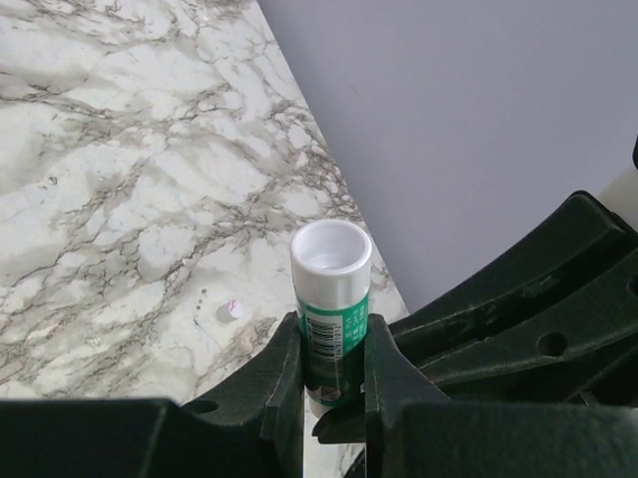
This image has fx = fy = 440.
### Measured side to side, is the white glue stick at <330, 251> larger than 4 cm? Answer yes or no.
No.

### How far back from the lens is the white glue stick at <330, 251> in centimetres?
10.6 cm.

